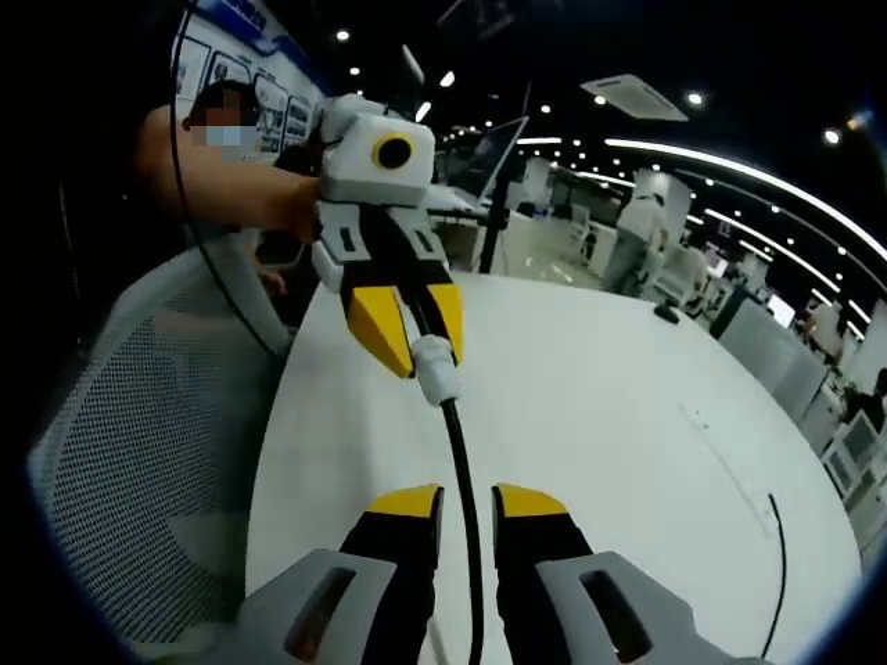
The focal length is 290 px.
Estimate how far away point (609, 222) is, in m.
4.865
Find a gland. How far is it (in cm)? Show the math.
Position in the image: (433, 366)
Opposite edges: (416, 374), (454, 365)
Size in pixels = √((454 − 416)² + (374 − 365)²) = 39 px
True size ≈ 1.8 cm
Distance from the camera = focal length × true size / size in pixels = 290 × 1.8 / 39 = 13.4 cm
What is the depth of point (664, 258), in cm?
272.2
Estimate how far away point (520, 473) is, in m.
0.254
